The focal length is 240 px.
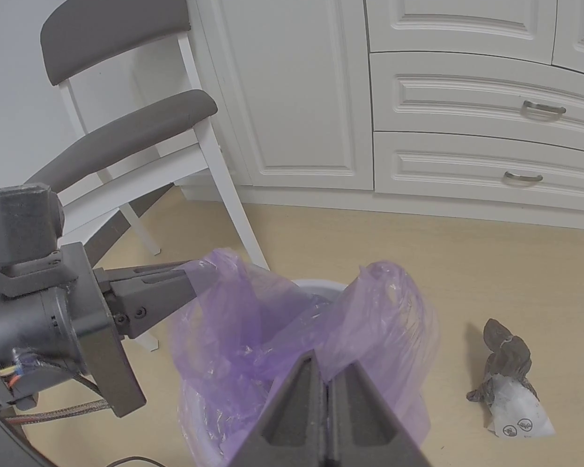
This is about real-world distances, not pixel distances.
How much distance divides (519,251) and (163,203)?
4.450ft

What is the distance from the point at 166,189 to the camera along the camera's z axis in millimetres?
1173

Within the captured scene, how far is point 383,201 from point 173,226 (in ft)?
2.527

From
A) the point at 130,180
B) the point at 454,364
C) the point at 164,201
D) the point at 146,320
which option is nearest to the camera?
the point at 146,320

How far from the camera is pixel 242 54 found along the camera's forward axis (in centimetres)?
51.4

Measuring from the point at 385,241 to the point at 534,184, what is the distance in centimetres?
43.9

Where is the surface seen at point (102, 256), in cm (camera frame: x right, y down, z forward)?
(-79.1, 9.9, 88.3)

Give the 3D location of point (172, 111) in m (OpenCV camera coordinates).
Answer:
(-0.163, -0.160, 0.289)

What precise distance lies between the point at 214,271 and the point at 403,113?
20.88 inches

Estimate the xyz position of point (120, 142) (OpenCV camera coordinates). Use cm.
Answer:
(-22.4, -11.4, 26.9)

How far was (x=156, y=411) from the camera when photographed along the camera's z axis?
416mm

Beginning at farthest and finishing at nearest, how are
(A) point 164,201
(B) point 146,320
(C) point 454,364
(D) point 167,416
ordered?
(A) point 164,201, (D) point 167,416, (C) point 454,364, (B) point 146,320

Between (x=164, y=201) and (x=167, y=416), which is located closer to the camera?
(x=167, y=416)

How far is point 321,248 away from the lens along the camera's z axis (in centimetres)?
66.1

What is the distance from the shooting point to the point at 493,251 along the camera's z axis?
1.645ft

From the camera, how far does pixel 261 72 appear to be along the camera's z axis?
53.4 centimetres

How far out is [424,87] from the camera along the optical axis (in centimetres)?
42.0

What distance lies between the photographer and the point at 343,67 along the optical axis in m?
0.459

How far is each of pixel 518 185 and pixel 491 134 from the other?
0.559 ft

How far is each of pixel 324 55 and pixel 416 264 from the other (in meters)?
0.535

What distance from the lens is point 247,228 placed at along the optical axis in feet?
1.438

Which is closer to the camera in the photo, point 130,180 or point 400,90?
point 130,180

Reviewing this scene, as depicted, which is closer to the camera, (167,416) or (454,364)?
(454,364)
